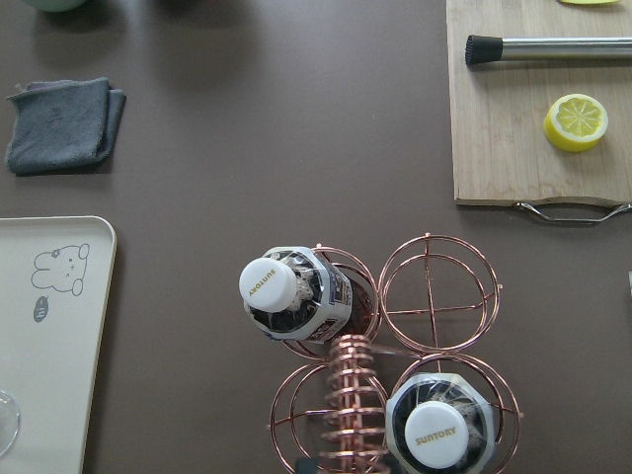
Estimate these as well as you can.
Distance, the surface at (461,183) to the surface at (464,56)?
roughly 0.17 meters
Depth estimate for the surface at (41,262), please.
roughly 0.52 meters
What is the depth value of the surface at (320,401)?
roughly 0.45 meters
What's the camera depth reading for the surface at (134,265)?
roughly 0.51 meters
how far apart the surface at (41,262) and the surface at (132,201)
roughly 0.12 meters
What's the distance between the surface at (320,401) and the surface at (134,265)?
roughly 0.25 meters
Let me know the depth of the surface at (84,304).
roughly 0.50 meters
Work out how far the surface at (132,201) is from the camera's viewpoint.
roughly 0.54 meters
